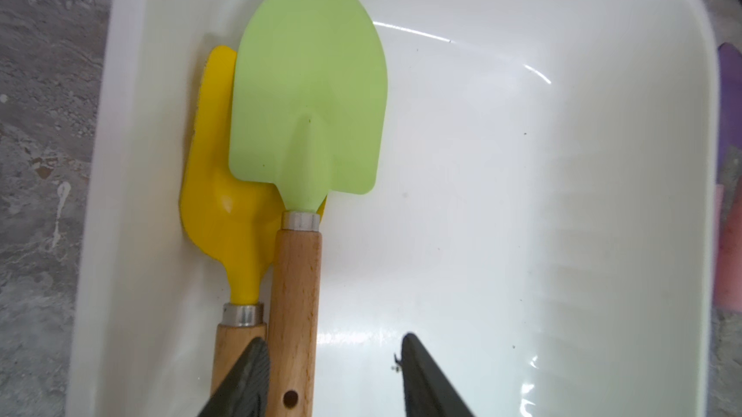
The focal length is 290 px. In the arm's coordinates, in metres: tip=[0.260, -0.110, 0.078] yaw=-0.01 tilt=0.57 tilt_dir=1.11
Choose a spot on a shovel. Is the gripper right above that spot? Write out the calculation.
Shovel: pixel (312, 81)
Spot straight below the gripper: (314, 309)
Gap right in the image ≈ -0.003 m
Gap up in the image ≈ 0.092 m
Image right, in the arm's axes = (cos(yaw), sin(yaw)) = (cos(-0.01), sin(-0.01)) = (1.000, -0.010)
Image up, in the arm's axes = (-sin(yaw), cos(yaw)) = (0.010, 1.000)
Move = gap right · image right + gap up · image up = -0.003 · (1.000, -0.010) + 0.092 · (0.010, 1.000) = (-0.002, 0.092) m
Goal = tip + move = (0.260, -0.110) + (-0.002, 0.092) = (0.258, -0.018) m
Length of the move = √((-0.002)² + 0.092²) = 0.092 m
Lined up (within 0.02 m)? 0.092 ≥ 0.02, so no
